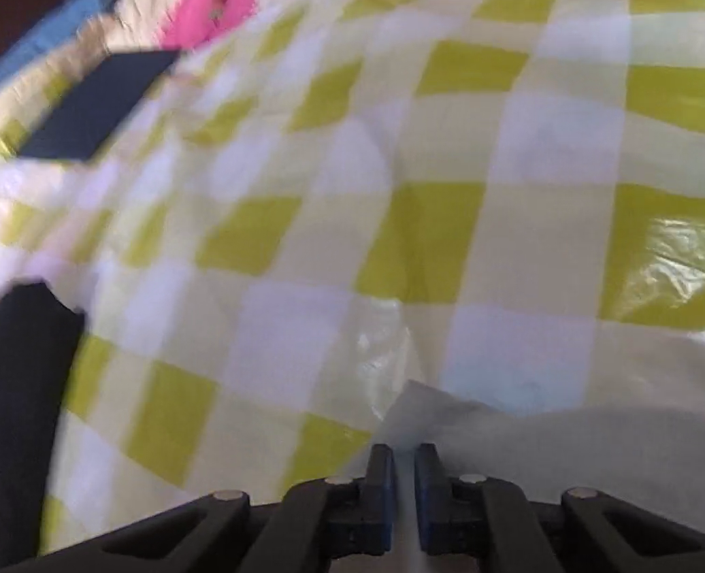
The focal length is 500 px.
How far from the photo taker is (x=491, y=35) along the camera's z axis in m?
0.256

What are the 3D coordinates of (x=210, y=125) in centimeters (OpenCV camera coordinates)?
(-11.4, -12.9, 37.8)

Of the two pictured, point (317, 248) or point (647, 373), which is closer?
point (647, 373)

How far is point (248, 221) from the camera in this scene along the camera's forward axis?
0.271m

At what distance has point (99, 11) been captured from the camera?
2.131 feet

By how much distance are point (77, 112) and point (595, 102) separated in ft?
2.035

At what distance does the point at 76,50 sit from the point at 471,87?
662 millimetres

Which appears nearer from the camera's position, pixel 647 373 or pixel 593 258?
pixel 647 373

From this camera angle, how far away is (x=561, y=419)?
4.82 inches

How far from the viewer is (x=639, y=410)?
0.115 m

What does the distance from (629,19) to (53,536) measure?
46.3 cm

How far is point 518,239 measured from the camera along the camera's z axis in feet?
0.561

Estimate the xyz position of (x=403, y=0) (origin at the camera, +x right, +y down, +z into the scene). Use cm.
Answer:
(3.3, -21.3, 32.9)

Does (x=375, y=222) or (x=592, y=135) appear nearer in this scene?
(x=592, y=135)

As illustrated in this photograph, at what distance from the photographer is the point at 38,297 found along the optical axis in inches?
12.84

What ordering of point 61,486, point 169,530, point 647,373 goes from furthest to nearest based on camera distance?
point 61,486 > point 647,373 > point 169,530

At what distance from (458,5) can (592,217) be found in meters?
0.221

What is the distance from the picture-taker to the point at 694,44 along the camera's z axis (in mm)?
194

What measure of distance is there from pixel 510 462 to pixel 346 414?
0.240 feet

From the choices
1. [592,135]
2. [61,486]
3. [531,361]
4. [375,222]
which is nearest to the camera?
[531,361]

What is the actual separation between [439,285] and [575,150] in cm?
7.6

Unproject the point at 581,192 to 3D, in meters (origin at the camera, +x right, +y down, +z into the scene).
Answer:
(0.082, -0.036, 0.167)

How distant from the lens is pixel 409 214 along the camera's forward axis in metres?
0.208
